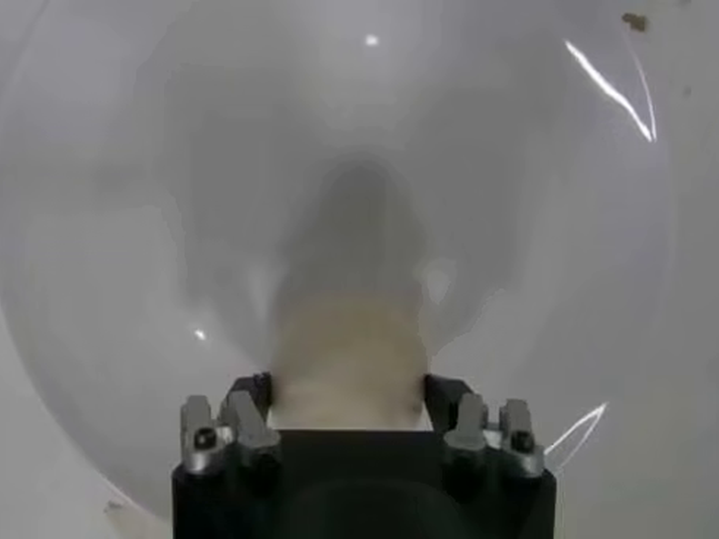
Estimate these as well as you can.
the point at column 605, row 176 or the plate near column 116, row 221 in front:
The plate near column 116, row 221
direct distance the point at column 319, row 412–the point at column 229, row 243:
4 in
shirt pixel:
Not visible
measured depth of the point at column 242, row 318:
9 in
